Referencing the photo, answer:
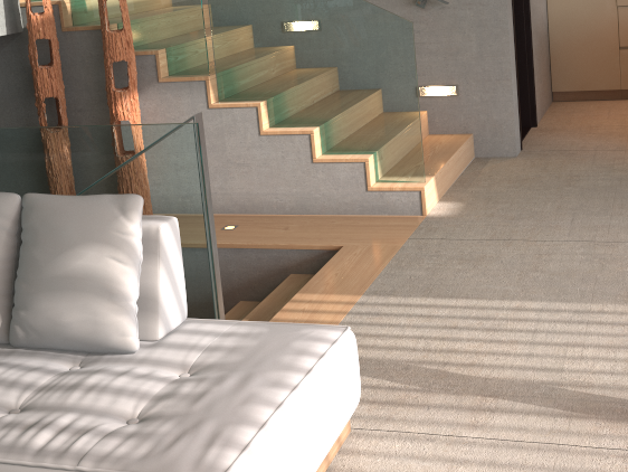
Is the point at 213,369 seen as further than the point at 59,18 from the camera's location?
No

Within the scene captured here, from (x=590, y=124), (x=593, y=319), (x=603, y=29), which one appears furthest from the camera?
(x=603, y=29)

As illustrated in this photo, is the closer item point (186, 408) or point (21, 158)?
point (186, 408)

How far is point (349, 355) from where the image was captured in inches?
128

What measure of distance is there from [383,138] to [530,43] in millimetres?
2386

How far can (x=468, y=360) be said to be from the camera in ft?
12.6

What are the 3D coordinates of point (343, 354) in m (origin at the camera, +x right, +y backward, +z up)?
(0.09, -3.19, -0.36)

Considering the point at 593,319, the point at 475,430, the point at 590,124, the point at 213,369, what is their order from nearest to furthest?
the point at 213,369 < the point at 475,430 < the point at 593,319 < the point at 590,124

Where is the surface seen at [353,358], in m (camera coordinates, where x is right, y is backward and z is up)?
(0.13, -3.29, -0.39)

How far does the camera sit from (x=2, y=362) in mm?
3237

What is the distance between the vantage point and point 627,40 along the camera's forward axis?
8278 mm

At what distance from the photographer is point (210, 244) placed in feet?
12.7

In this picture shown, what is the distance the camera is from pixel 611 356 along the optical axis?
375 centimetres

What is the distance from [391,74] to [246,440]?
338 centimetres

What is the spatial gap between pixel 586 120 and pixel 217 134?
331 centimetres

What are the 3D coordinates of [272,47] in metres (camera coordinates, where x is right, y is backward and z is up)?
(-0.25, -5.82, 1.12)

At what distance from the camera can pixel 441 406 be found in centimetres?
353

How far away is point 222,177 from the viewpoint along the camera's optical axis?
20.0 feet

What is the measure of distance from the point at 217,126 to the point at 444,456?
3262 mm

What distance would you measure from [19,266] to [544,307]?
216cm

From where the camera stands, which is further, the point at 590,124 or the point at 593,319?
the point at 590,124

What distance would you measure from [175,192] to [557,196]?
2788 millimetres

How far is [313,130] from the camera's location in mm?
5795
